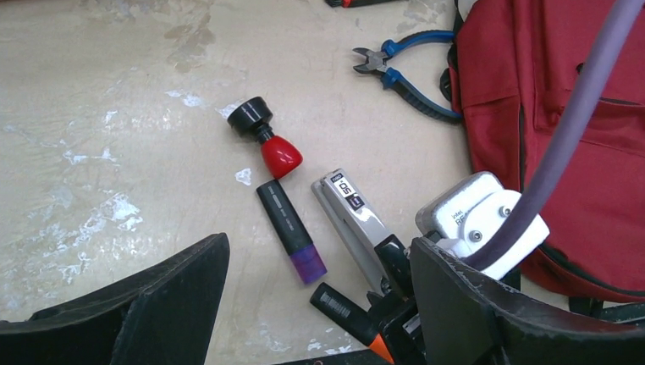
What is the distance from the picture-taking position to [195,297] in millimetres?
113

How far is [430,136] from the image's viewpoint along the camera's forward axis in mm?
436

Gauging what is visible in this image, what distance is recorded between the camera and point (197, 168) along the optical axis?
0.358m

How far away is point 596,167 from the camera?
1.352 feet

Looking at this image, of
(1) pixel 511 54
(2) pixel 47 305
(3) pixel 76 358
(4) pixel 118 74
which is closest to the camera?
(3) pixel 76 358

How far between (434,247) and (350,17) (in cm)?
38.4

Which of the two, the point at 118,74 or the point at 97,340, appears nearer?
the point at 97,340

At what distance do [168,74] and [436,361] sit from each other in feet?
1.176

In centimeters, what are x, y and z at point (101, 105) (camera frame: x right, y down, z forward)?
(-20.6, -7.2, 34.5)

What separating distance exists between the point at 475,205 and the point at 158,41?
0.346 meters

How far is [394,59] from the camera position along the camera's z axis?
444mm

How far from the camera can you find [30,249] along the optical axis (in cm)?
31.0

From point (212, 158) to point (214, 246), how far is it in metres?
0.249

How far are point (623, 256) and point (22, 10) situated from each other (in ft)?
2.140

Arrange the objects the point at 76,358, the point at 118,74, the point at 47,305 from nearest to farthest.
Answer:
the point at 76,358 → the point at 47,305 → the point at 118,74

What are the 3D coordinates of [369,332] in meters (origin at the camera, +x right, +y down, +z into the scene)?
(0.046, 0.146, 0.355)

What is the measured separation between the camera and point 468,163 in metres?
0.444

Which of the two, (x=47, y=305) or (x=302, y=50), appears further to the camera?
(x=302, y=50)

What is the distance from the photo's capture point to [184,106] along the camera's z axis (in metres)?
0.366

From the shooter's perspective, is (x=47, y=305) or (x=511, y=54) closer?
(x=47, y=305)

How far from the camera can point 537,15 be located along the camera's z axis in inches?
15.77

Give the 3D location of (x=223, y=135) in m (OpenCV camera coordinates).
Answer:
(-0.099, -0.048, 0.371)

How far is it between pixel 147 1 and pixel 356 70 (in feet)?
0.753
